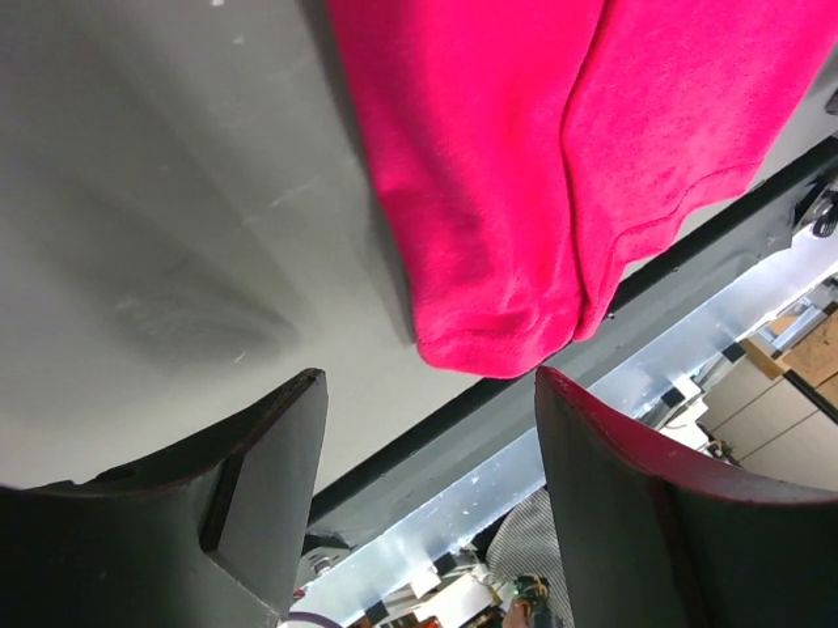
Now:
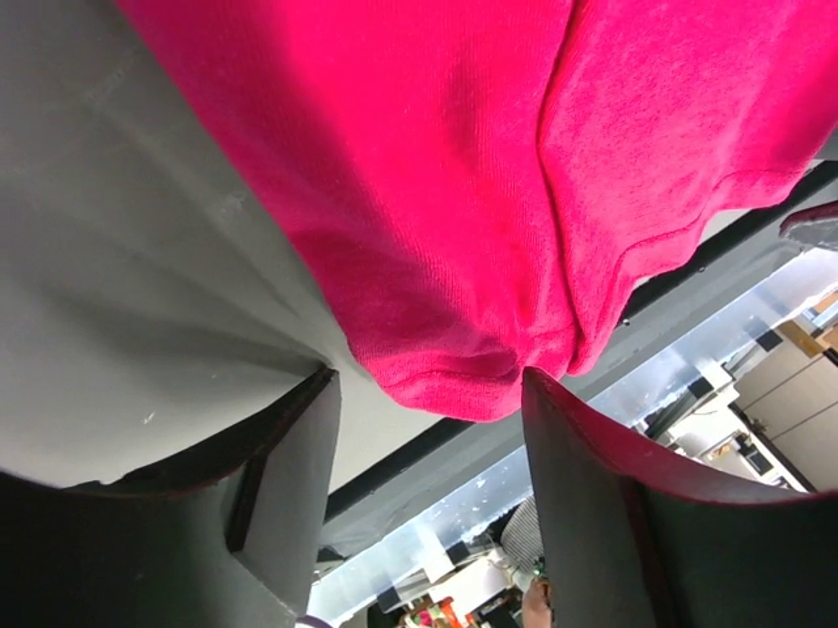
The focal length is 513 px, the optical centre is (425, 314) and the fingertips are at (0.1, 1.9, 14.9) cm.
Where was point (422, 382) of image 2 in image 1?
[455, 340]
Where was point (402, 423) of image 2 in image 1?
[418, 396]
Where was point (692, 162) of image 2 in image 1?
[671, 159]
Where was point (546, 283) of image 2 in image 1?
[561, 252]
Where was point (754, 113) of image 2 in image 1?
[720, 120]
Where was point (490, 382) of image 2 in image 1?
[513, 338]
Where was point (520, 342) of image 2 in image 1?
[538, 304]
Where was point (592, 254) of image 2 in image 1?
[595, 233]
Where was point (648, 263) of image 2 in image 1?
[637, 248]
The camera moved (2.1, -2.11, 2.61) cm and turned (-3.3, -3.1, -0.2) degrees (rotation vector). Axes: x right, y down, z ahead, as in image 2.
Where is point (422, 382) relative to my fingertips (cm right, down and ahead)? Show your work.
In image 1: (455, 340)
Lens distortion: small
Without the rotation = (455, 340) rotated by (3.3, 3.1, 0.2) degrees = (483, 311)
Disparity in y = 311 - 382 = -71 px
Pixels from centre = 311 - 314 = -3 px
Depth = (focal length * move down - pixels from centre * move ahead) / disparity = (513 * (-2.11) - (-3) * 2.61) / (-71) = (-1082.43 - (-7.83)) / (-71) = -1074.6 / (-71) = 15.1 cm
Right of the camera = (x - centre x) * depth / focal length = (422 - 425) * 15.1 / 513 = -0.1 cm
Down from the camera = (y - centre y) * depth / focal length = (382 - 314) * 15.1 / 513 = 2.0 cm
From the fingertips = (right, down, depth) - fingertips = (-0.1, 2.0, 15.1) - (0.1, 1.9, 14.9) = (-0.2, 0.1, 0.2) cm
Between the fingers? yes
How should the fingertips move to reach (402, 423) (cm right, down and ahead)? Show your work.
In image 1: (418, 396)
Lens distortion: small
Without the rotation = (418, 396) rotated by (3.3, 3.1, 0.2) degrees = (445, 366)
Disparity in y = 366 - 423 = -57 px
Pixels from centre = 366 - 314 = 52 px
Depth = (focal length * move down - pixels from centre * move ahead) / disparity = (513 * (-2.11) - 52 * 2.61) / (-57) = (-1082.43 - 135.72) / (-57) = -1218.15 / (-57) = 21.4 cm
Right of the camera = (x - centre x) * depth / focal length = (402 - 425) * 21.4 / 513 = -1.0 cm
Down from the camera = (y - centre y) * depth / focal length = (423 - 314) * 21.4 / 513 = 4.5 cm
From the fingertips = (right, down, depth) - fingertips = (-1.0, 4.5, 21.4) - (0.1, 1.9, 14.9) = (-1.1, 2.6, 6.5) cm
Between the fingers? no
